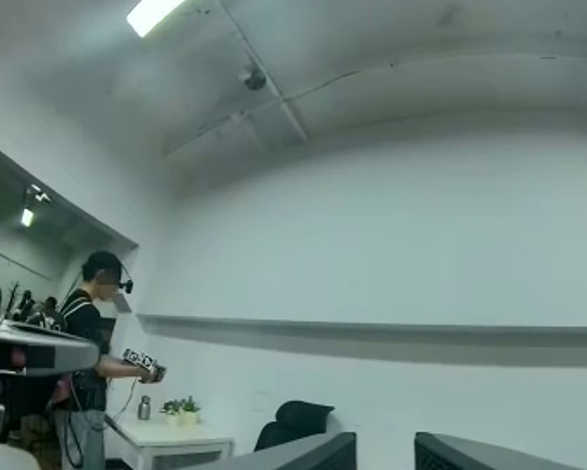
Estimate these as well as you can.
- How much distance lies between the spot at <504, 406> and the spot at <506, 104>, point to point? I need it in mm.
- 1979 mm
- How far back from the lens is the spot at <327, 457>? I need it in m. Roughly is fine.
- 0.07 m
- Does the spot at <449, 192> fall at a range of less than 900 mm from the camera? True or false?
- false
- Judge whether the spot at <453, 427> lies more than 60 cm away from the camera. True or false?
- true
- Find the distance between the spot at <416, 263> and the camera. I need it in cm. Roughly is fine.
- 117 cm
